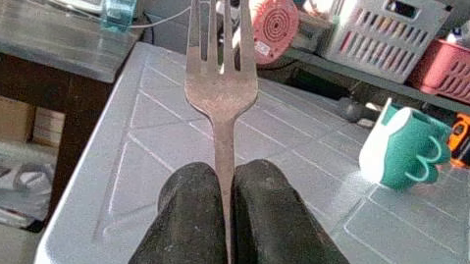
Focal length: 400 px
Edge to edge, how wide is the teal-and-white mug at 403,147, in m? 0.089
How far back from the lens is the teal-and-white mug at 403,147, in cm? 47.8
